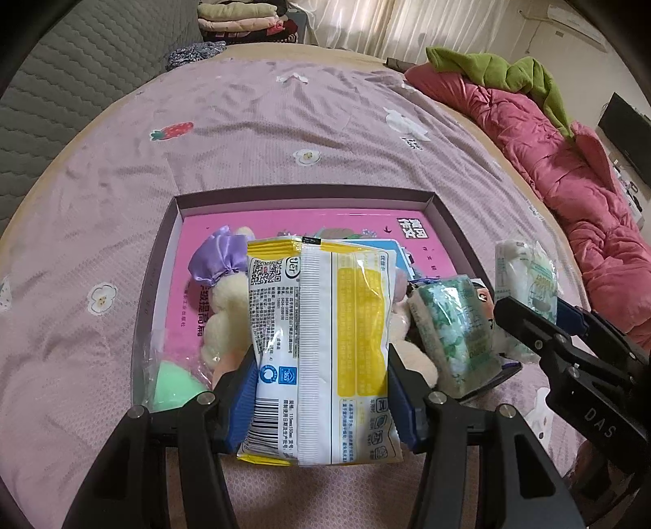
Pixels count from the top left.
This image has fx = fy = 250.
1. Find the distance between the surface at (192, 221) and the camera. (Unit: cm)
23.2
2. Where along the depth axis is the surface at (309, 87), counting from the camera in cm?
44.2
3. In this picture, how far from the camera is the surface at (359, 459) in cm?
8.9
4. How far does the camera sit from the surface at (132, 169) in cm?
24.9
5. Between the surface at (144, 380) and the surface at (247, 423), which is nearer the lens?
surface at (247, 423)
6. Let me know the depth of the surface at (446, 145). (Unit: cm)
41.2
